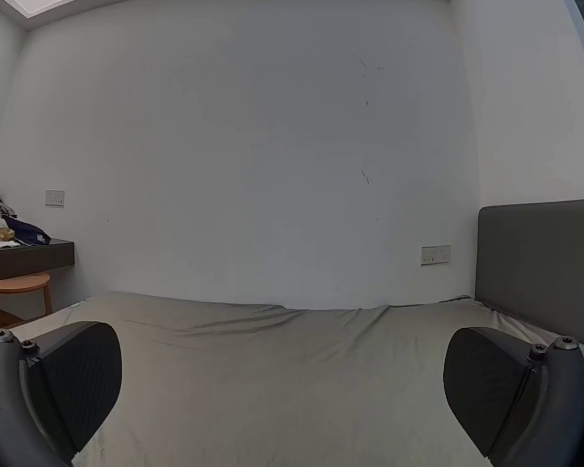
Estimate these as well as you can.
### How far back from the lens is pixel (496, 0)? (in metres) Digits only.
0.89

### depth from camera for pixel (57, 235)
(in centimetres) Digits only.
139

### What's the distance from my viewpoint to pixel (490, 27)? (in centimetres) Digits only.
101

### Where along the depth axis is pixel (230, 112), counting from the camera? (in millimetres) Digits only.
1348

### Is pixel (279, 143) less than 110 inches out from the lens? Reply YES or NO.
YES

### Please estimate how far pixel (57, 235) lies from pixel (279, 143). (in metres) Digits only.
1.46

